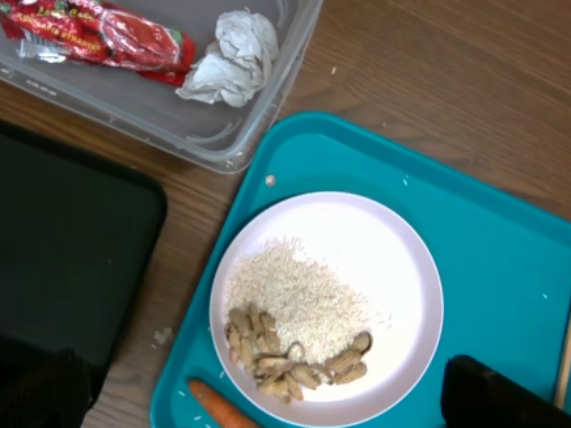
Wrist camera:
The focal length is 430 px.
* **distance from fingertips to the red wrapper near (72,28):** 305 millimetres
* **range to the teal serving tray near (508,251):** 367 millimetres
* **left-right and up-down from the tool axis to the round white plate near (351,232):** right 69 millimetres, down 90 millimetres
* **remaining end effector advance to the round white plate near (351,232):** 240 millimetres
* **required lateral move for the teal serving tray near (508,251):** right
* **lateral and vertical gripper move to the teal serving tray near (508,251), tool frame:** right 210 millimetres, down 113 millimetres
